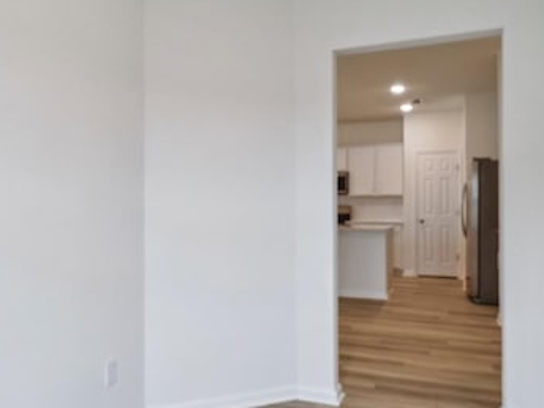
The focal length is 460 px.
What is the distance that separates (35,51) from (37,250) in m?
0.87

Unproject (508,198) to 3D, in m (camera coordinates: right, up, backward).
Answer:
(1.29, 0.04, -2.65)

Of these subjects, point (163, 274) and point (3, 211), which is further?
point (163, 274)

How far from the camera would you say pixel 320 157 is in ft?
9.67

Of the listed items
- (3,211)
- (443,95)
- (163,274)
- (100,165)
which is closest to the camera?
(3,211)

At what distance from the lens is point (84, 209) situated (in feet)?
7.18

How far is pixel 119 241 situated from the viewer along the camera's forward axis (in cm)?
244

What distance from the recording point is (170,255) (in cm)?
271

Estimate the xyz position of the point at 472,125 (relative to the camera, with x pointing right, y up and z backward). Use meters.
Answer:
(2.73, 1.09, -6.56)

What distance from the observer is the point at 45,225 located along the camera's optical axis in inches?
77.2

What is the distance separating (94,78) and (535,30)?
235 centimetres

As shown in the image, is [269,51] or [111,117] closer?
[111,117]

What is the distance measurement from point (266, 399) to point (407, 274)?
5.53 metres

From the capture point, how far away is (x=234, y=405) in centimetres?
287

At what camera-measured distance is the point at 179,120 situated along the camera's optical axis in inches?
106

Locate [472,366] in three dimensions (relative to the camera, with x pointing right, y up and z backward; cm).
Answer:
(152, -124, -372)

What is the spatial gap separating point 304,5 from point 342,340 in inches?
114

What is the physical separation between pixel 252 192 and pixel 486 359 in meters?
2.46

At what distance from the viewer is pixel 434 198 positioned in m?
7.84

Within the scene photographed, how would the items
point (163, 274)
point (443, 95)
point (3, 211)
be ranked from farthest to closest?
1. point (443, 95)
2. point (163, 274)
3. point (3, 211)

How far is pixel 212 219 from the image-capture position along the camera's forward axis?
110 inches

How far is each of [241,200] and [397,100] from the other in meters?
4.83

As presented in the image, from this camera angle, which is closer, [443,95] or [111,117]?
[111,117]
